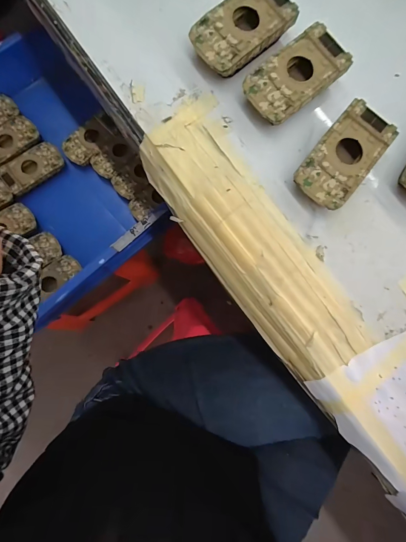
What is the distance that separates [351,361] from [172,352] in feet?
0.742

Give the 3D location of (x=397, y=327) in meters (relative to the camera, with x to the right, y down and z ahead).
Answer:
(0.177, 0.051, 0.249)

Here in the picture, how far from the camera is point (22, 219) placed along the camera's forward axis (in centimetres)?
42.9

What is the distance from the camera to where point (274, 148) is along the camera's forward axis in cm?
26.0

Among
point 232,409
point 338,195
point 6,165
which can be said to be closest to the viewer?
point 338,195

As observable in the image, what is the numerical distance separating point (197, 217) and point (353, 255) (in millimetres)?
148

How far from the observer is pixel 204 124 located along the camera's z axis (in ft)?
0.835

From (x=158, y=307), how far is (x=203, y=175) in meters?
0.815

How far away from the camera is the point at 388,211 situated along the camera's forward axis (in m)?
0.261

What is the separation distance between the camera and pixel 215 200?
241 mm

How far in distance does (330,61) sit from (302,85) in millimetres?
34

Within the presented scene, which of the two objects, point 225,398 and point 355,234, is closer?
point 355,234

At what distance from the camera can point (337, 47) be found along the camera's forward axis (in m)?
0.245

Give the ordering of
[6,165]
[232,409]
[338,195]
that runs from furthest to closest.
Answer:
[6,165] > [232,409] > [338,195]

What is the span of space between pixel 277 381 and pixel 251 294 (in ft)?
0.471

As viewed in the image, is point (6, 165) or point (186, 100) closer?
point (186, 100)

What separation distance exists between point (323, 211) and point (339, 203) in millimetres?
21

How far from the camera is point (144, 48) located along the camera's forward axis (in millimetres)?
260

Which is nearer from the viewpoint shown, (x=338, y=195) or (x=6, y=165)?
(x=338, y=195)

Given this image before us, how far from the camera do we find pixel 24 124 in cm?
44.9

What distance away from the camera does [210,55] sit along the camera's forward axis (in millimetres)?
241

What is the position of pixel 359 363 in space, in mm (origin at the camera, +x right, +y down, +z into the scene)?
(137, 81, 240)

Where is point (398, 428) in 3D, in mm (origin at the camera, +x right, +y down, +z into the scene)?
(171, 138, 239)
